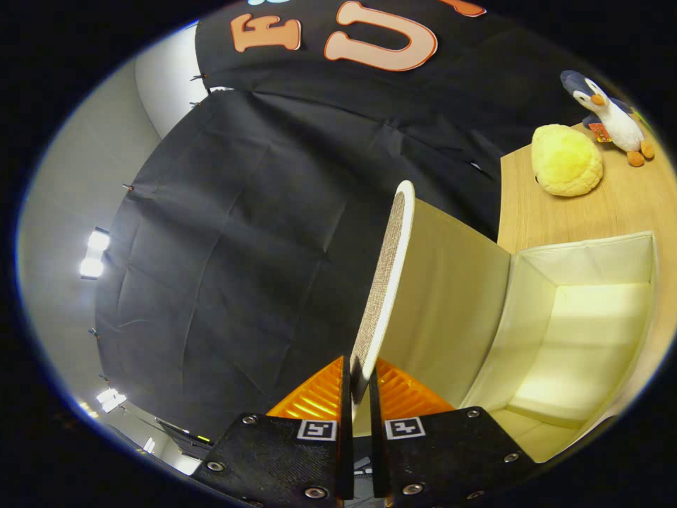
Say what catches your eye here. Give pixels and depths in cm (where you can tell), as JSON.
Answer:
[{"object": "penguin plush toy", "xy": [611, 116]}, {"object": "storage box", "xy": [590, 257]}, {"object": "wooden table", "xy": [629, 205]}, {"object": "yellow plush toy", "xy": [566, 160]}, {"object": "black cloth wall", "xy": [234, 247], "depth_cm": 76.7}]

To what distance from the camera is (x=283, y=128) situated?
79.1cm

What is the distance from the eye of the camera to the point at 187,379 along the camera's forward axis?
2.228ft

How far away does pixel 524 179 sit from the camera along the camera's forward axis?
0.421 meters

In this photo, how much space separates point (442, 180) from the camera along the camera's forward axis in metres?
0.829

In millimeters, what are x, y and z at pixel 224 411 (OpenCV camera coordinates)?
(-523, 778, 688)

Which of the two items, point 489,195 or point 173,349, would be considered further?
point 489,195

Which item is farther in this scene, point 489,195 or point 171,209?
point 489,195

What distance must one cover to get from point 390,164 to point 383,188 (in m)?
0.115

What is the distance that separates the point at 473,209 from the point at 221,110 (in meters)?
1.253

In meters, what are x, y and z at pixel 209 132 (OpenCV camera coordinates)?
(-0.579, -0.615, 0.770)

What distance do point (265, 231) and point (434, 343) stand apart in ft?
2.377

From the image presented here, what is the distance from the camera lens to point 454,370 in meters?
0.182

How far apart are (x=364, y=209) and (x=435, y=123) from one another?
1.638 ft

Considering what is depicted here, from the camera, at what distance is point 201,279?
73.8 cm

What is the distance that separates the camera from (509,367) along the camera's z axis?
0.206m

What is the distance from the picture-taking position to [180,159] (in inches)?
29.34
